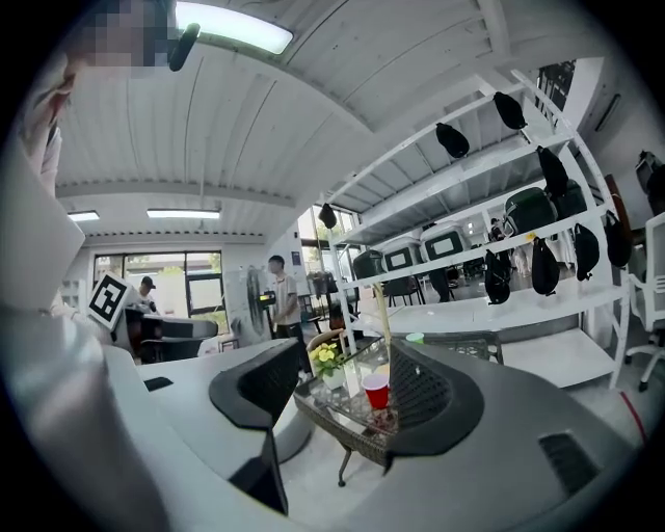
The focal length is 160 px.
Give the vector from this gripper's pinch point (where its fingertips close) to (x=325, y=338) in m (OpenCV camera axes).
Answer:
(-0.099, 0.491, 0.994)

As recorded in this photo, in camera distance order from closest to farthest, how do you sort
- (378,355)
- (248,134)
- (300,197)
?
(378,355) < (248,134) < (300,197)

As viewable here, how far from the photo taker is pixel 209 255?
342.3cm

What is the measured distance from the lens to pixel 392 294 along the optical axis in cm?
244.3

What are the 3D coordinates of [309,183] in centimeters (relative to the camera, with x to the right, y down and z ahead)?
(-54.4, -143.9, 255.3)

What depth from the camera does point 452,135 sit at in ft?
1.999

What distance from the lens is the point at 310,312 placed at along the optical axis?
178.17 inches

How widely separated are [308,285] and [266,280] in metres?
1.300

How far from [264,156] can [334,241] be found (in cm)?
161.6

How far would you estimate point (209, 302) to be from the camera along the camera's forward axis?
319.3cm

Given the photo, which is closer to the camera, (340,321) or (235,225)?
(340,321)

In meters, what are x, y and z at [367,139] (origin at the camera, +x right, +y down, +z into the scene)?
(0.345, -1.592, 1.666)

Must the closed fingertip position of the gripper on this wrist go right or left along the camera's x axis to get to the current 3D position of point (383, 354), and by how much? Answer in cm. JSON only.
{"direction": "right", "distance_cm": 21.5}

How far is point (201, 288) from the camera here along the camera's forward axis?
3.133 m

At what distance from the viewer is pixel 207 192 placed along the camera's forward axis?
1.854 m

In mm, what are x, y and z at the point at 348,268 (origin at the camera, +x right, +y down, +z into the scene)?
(361, 150, 6539)

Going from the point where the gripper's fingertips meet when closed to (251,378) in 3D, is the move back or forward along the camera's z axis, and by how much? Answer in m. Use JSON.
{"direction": "back", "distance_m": 0.052}

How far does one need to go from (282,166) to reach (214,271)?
3.234 meters

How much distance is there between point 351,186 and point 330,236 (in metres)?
0.490

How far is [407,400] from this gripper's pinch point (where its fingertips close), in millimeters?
63

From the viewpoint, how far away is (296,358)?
9.0 centimetres

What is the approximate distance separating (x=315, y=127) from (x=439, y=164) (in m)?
1.456

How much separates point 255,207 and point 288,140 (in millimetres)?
1672

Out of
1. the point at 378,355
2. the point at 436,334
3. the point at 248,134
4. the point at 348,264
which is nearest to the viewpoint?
the point at 378,355

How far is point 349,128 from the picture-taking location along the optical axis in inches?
63.11

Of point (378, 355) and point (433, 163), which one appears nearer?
point (378, 355)
